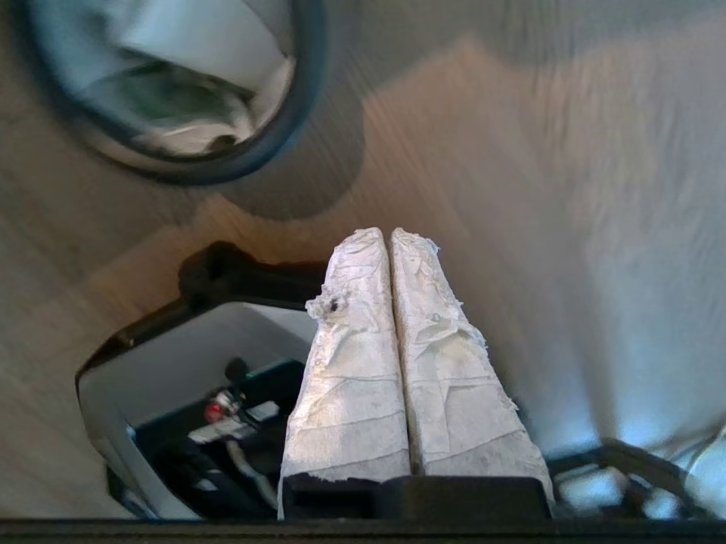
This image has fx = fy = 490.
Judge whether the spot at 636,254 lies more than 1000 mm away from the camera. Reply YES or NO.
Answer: NO
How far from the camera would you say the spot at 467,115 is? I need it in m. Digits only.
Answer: 0.631
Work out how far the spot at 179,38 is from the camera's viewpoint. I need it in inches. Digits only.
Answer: 14.7
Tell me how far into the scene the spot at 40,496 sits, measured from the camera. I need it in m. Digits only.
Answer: 1.091
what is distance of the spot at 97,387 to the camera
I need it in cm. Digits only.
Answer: 53.7
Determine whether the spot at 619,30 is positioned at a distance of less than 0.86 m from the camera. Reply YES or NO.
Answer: YES
